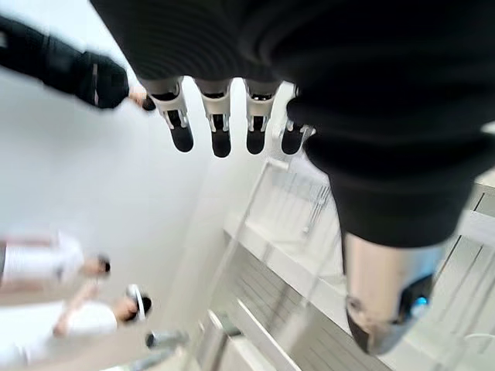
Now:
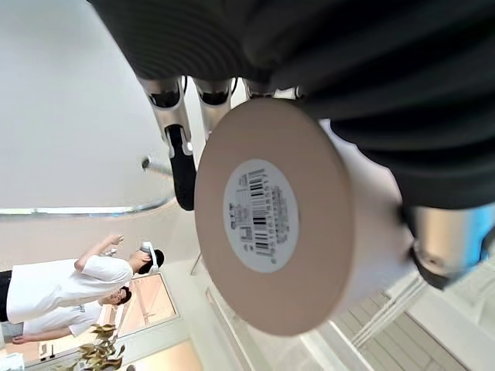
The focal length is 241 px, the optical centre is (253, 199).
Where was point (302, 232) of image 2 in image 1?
out of view
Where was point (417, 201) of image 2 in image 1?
on the gripper
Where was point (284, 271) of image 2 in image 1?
out of view
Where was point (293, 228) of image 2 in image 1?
out of view
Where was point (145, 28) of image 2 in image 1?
on the gripper
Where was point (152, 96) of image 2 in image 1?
on the gripper
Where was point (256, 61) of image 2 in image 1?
on the gripper
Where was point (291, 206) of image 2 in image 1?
out of view
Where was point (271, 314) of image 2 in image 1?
out of view
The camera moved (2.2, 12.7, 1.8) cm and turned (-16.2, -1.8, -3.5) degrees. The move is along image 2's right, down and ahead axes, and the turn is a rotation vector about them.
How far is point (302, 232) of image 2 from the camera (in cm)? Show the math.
Match in image 1: out of view, so can't triangulate
Estimated depth: about 7.8 cm
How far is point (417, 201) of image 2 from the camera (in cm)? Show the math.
Match in image 1: it moves with the camera, so can't triangulate
Estimated depth: about 7.1 cm
